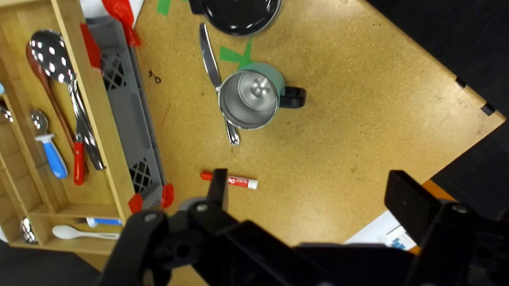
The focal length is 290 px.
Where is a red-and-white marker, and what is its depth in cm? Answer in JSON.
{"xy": [248, 183], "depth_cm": 61.2}
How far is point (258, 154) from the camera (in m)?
0.584
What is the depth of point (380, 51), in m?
0.464
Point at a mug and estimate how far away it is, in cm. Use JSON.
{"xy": [255, 93], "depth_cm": 48.8}
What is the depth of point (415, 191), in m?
0.132
